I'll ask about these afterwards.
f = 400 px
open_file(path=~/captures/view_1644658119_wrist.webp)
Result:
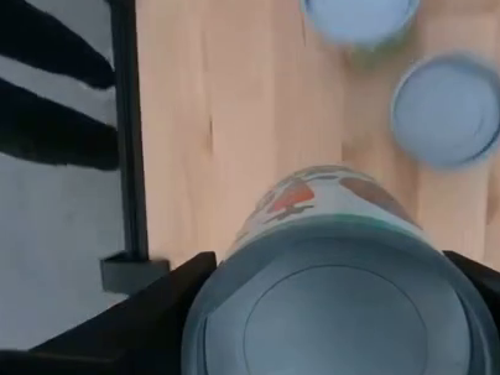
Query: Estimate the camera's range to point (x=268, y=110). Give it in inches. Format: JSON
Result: {"result_in": 10.9}
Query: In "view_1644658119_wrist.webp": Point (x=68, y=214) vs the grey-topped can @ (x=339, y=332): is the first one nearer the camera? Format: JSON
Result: {"result": false}
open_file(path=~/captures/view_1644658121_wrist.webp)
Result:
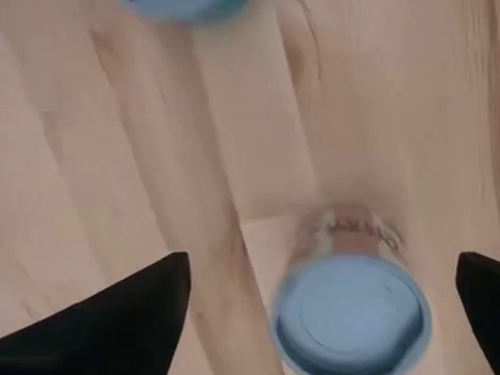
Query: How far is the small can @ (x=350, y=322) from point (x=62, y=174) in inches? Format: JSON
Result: {"result_in": 6.9}
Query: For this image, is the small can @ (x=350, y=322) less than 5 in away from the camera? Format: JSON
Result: {"result": false}
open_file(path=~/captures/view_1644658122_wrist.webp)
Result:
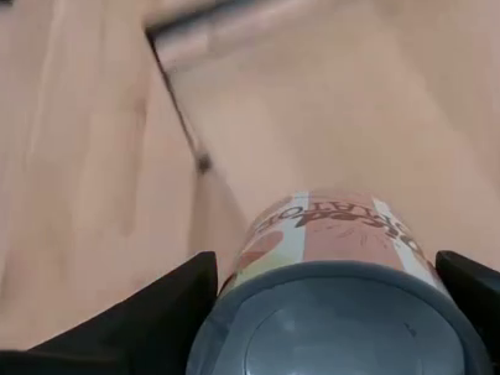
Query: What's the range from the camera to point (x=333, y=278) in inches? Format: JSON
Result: {"result_in": 2.8}
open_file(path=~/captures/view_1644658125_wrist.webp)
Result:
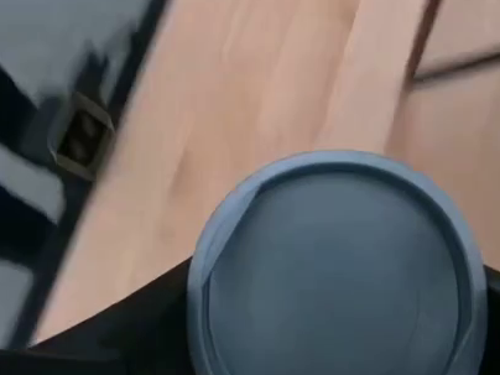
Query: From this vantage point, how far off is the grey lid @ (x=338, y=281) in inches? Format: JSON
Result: {"result_in": 3.7}
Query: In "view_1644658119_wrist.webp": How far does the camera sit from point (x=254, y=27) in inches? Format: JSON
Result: {"result_in": 10.8}
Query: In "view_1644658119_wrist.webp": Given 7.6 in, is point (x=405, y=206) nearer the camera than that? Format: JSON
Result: {"result": false}
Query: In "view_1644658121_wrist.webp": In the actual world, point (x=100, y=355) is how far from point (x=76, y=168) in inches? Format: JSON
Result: {"result_in": 7.2}
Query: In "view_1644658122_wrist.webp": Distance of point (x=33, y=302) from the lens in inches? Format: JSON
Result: {"result_in": 12.6}
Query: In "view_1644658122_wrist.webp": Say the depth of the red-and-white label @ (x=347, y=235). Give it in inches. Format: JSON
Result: {"result_in": 3.1}
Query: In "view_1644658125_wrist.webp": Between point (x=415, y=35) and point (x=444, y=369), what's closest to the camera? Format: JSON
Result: {"result": "point (x=444, y=369)"}
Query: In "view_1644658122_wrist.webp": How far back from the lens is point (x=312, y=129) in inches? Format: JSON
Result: {"result_in": 7.7}
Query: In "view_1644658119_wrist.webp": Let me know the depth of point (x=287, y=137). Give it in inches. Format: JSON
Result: {"result_in": 10.8}
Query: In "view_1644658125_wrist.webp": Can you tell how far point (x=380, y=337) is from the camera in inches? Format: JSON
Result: {"result_in": 3.5}
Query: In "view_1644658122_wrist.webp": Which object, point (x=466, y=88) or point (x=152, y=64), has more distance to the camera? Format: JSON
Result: {"result": "point (x=152, y=64)"}
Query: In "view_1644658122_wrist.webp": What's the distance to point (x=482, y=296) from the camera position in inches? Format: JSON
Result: {"result_in": 3.0}
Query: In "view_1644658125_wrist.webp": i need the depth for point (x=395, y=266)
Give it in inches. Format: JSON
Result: {"result_in": 3.6}
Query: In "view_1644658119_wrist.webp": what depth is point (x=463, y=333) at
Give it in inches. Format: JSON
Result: {"result_in": 3.1}
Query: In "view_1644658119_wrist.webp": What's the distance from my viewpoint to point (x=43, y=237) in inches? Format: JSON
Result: {"result_in": 46.0}
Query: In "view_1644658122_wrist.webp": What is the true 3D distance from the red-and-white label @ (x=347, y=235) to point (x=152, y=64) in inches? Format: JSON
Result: {"result_in": 13.1}
